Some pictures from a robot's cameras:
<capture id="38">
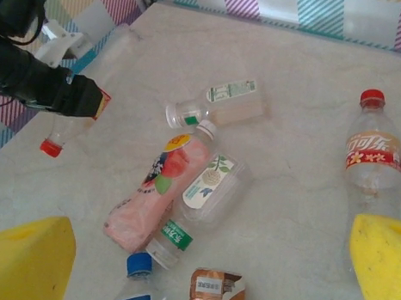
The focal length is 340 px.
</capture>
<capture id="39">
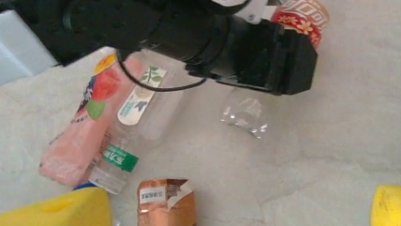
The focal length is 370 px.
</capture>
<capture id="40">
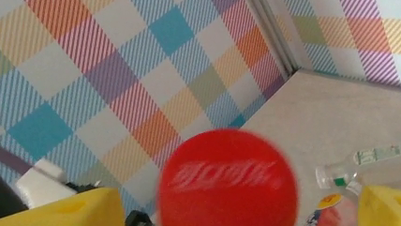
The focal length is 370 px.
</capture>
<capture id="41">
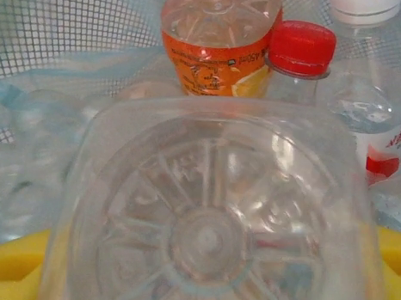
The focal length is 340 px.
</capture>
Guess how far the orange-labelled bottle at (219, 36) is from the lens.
0.164 metres.
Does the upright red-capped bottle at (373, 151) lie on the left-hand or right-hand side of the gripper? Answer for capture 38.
Right.
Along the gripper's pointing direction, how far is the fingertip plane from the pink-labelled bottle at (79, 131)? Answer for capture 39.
0.283 metres.
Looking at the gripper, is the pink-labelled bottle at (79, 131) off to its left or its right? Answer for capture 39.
Left.
